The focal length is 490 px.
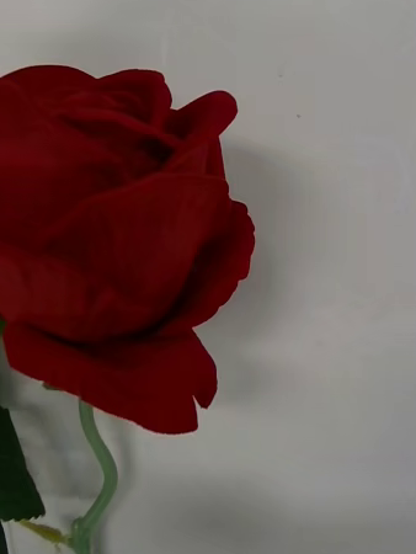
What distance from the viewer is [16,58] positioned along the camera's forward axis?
0.489 ft

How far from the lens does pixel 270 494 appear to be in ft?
0.538

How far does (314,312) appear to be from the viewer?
0.505ft

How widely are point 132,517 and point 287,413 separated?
67mm

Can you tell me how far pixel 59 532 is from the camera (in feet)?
0.556

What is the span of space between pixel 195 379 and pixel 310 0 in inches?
4.46

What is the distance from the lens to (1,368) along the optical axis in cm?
16.3

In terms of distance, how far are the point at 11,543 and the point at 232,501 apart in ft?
0.273

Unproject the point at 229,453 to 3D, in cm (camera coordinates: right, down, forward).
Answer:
(0.7, 6.0, 16.3)

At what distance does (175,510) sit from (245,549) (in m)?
0.029

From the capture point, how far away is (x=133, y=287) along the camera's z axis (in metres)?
0.095

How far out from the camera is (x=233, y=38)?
0.472ft

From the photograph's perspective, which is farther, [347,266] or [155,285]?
[347,266]

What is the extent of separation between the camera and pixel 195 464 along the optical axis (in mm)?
164

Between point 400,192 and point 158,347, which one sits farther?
point 400,192

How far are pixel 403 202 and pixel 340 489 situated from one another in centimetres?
9.7

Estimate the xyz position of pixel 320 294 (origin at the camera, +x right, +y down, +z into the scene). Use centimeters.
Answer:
(3.6, 0.6, 15.3)

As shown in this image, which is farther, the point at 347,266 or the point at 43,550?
the point at 43,550

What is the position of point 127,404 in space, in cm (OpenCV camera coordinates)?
(-1.6, 2.6, 9.7)

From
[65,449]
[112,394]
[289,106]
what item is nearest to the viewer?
[112,394]

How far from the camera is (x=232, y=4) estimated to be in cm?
14.3

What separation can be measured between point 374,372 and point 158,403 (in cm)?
8.6

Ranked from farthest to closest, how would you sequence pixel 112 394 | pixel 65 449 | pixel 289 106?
pixel 65 449
pixel 289 106
pixel 112 394
